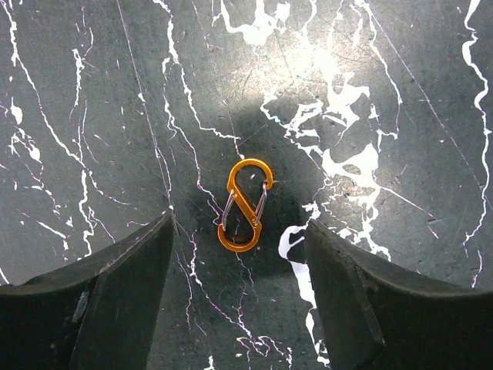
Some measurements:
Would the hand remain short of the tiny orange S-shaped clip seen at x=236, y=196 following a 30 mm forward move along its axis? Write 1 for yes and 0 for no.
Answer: 0
